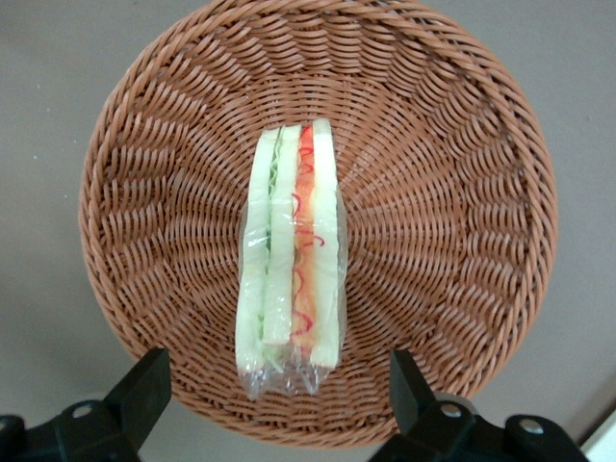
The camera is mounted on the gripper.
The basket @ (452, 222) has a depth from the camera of 26 centimeters.
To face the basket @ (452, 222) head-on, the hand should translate 11 centimeters to the right and 5 centimeters up.
